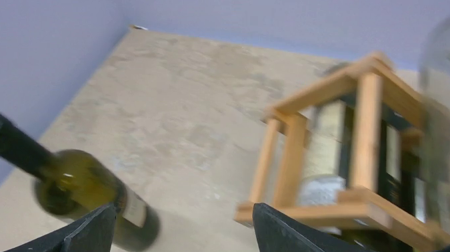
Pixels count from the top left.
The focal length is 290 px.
How far into the scene is the bottle seen at (x=137, y=225), counting from the camera? Roughly is fine. Spell it out. -> Three hundred seventy-three millimetres.
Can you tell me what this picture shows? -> A blurry view of a beige surface with a dark bottle lying on its side at the left, a wooden rack holding items at the right, and dark gripper fingers at the bottom edge.
side-to-side offset of the bottle seen at (x=137, y=225) from fingertips
Roughly is fine. Spell it out. -> Left by sixty-two millimetres.
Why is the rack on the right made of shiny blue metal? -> It isn't; it looks like light brown wood.
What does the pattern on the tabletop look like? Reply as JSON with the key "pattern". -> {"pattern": "mottled beige, like stone"}
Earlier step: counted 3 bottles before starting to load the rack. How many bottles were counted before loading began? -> 3 bottles
